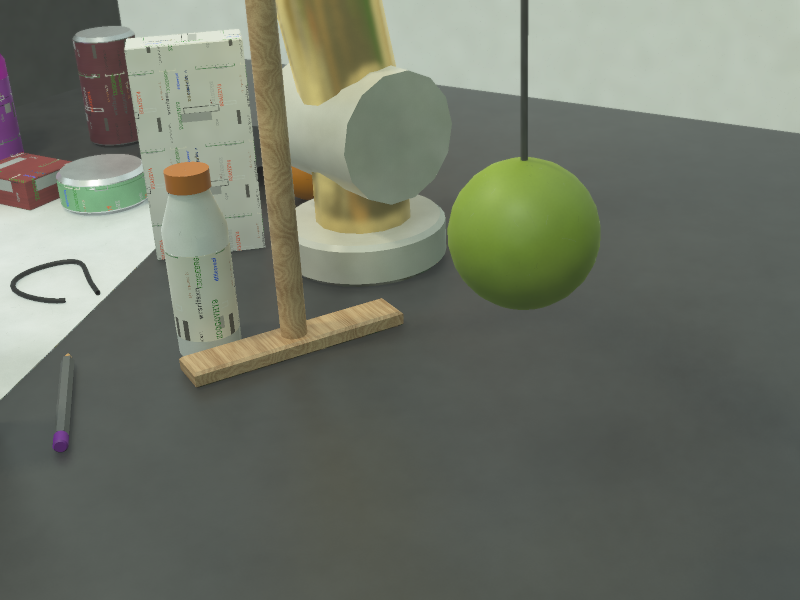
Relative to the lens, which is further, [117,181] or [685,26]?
[685,26]

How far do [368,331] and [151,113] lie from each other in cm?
26.1

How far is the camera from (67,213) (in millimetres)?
1044

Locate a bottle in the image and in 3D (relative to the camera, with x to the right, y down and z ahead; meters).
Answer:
[198,261], at (-0.135, -0.026, 0.737)

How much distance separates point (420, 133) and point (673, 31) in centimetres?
344.6

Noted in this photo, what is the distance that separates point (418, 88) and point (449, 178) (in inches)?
10.18

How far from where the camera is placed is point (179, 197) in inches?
28.61

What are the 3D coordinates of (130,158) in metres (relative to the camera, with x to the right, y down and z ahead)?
(-0.262, -0.138, 1.073)

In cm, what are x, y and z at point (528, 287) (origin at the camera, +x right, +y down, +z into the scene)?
(5.4, -0.5, 46.0)

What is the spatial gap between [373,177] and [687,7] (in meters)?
3.450

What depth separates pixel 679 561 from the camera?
55.5cm

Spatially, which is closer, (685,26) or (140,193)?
(140,193)

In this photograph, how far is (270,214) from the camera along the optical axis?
729 mm

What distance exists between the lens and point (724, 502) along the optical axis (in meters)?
0.597

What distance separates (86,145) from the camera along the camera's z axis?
4.065ft

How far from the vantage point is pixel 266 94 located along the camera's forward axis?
691mm

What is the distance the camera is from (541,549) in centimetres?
56.9

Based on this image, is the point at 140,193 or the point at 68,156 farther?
the point at 68,156
